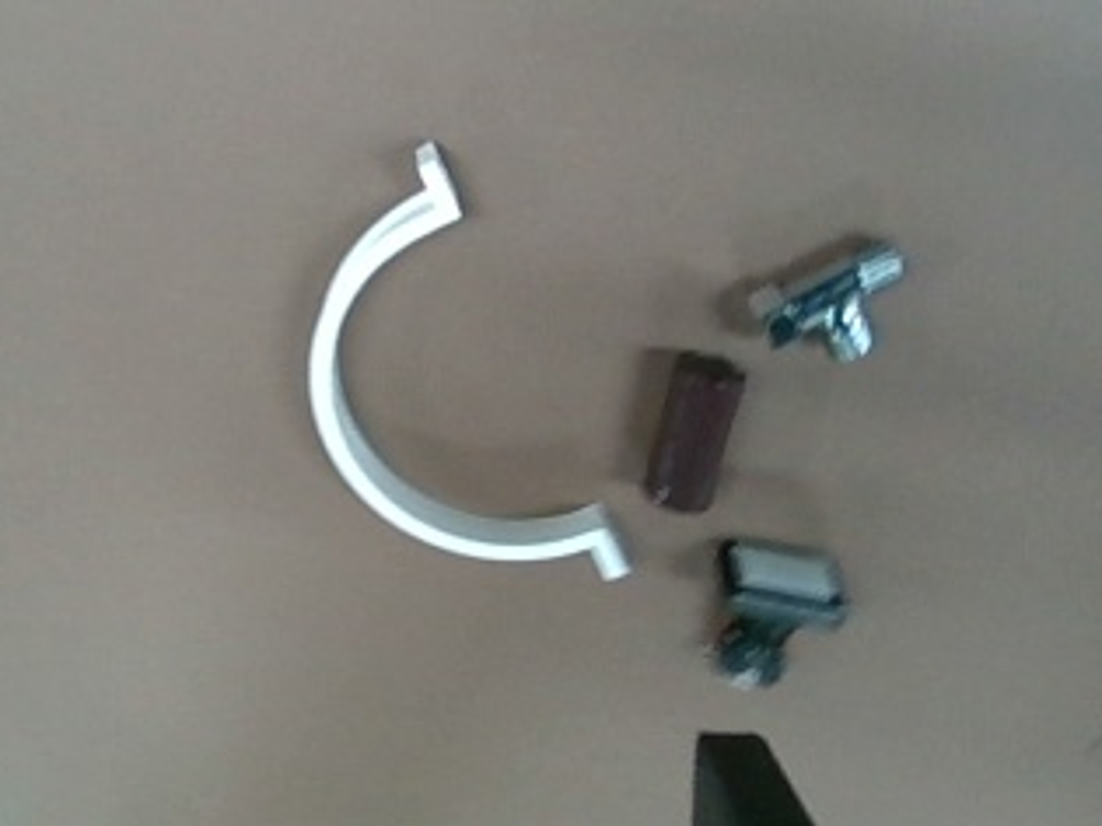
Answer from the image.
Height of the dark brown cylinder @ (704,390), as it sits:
1.0 in
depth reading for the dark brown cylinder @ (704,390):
21.2 in
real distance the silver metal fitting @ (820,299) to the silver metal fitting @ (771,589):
5.0 in
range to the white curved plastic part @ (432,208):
20.9 in
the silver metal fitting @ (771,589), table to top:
1.2 in
